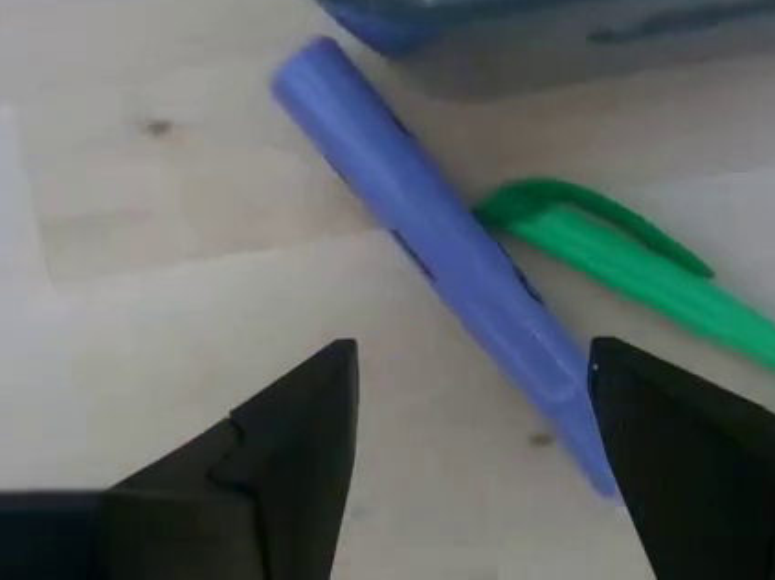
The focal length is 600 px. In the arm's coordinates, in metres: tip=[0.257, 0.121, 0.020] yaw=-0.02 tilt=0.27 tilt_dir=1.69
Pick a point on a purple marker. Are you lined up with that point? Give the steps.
Purple marker: pixel (438, 250)
Spot straight below the gripper: (463, 329)
Error right in the picture ≈ -0.005 m
Error up in the picture ≈ 0.019 m
Picture right, in the arm's axes = (cos(yaw), sin(yaw)) = (cos(-0.02), sin(-0.02)) = (1.000, -0.020)
Picture up, in the arm's axes = (-sin(yaw), cos(yaw)) = (0.020, 1.000)
Move = error right * picture right + error up * picture up = -0.005 * (1.000, -0.020) + 0.019 * (0.020, 1.000) = (-0.005, 0.019) m
New position = tip + move = (0.257, 0.121) + (-0.005, 0.019) = (0.252, 0.140) m
Distance to move = sqrt((-0.005)^2 + 0.019^2) = 0.01965 m
Lined up (within 0.02 m)? 0.01965 < 0.02, so yes
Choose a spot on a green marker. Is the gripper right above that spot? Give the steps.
Green marker: pixel (704, 303)
Spot straight below the gripper: (463, 329)
Error right in the picture ≈ 0.057 m
Error up in the picture ≈ 0.006 m
Picture right, in the arm's axes = (cos(yaw), sin(yaw)) = (cos(-0.02), sin(-0.02)) = (1.000, -0.020)
Picture up, in the arm's axes = (-sin(yaw), cos(yaw)) = (0.020, 1.000)
Move = error right * picture right + error up * picture up = 0.057 * (1.000, -0.020) + 0.006 * (0.020, 1.000) = (0.057, 0.005) m
New position = tip + move = (0.257, 0.121) + (0.057, 0.005) = (0.314, 0.126) m
Distance to move = sqrt(0.057^2 + 0.005^2) = 0.057 m
Lined up (within 0.02 m)? 0.057 >= 0.02, so no
